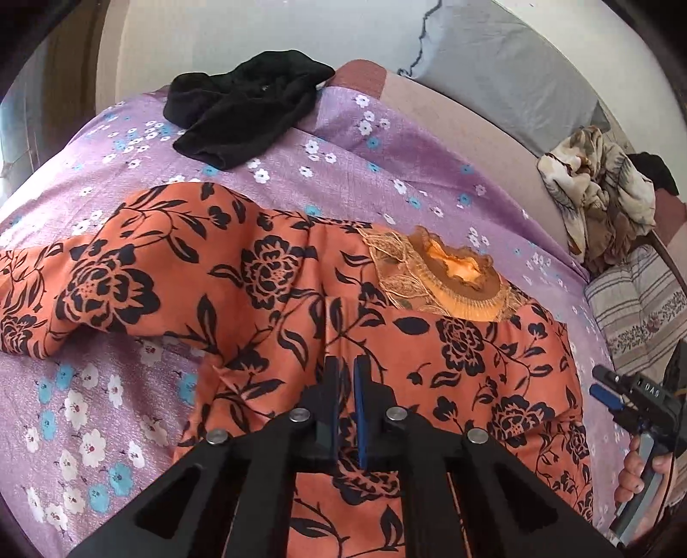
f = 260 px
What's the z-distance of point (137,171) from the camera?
Roughly 24.6 centimetres.
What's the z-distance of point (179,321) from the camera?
Roughly 11.6 centimetres.
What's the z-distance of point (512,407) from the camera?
Roughly 20.2 centimetres.
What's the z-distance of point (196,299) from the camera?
Roughly 13.4 centimetres.
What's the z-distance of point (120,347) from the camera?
Roughly 13.4 centimetres.
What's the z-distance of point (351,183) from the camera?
Roughly 36.6 centimetres.
